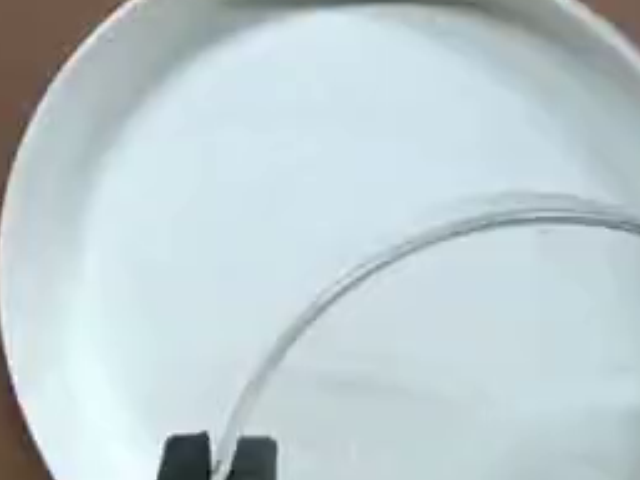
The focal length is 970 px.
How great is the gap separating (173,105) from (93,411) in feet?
0.30

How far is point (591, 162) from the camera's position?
22.3cm

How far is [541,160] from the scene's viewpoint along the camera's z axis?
0.23 metres

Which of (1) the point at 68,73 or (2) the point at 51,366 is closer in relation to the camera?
(1) the point at 68,73

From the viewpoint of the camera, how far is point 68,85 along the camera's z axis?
0.793 ft

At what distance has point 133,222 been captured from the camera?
262mm

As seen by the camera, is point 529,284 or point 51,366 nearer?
point 529,284

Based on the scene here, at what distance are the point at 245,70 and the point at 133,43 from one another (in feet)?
0.10

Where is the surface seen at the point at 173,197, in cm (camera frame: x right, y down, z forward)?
(-3.9, -1.2, 25.7)

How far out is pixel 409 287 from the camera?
244 millimetres

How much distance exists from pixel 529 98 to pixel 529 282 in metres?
0.04

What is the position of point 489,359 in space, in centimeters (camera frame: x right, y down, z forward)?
(4.1, 2.9, 24.3)

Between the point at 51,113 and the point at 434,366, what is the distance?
11.7 centimetres

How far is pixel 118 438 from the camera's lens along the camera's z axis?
0.901 feet

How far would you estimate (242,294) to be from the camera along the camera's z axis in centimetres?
25.8

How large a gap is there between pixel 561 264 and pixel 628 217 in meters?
0.02

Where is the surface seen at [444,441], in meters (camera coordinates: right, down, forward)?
(0.031, 0.050, 0.251)

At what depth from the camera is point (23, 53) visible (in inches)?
10.29

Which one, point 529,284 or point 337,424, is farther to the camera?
point 337,424

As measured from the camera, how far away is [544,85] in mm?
222

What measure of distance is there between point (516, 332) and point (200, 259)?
0.275 feet
